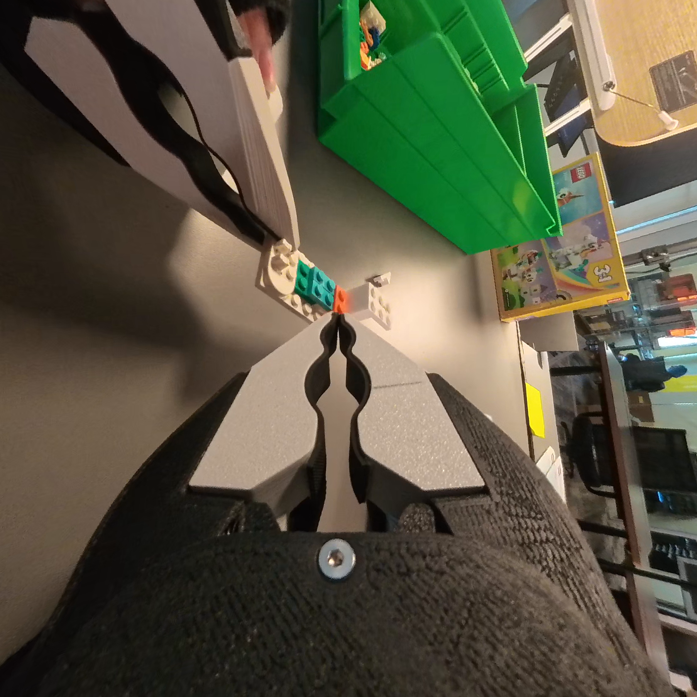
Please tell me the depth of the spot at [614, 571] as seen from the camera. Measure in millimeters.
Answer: 1672 millimeters
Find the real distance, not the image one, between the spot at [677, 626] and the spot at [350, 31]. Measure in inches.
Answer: 216.5 inches
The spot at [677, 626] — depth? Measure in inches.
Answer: 131.4 inches
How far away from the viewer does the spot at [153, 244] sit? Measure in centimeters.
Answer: 14.2 centimeters
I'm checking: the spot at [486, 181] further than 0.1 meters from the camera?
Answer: Yes
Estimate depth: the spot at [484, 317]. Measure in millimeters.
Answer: 426 millimeters
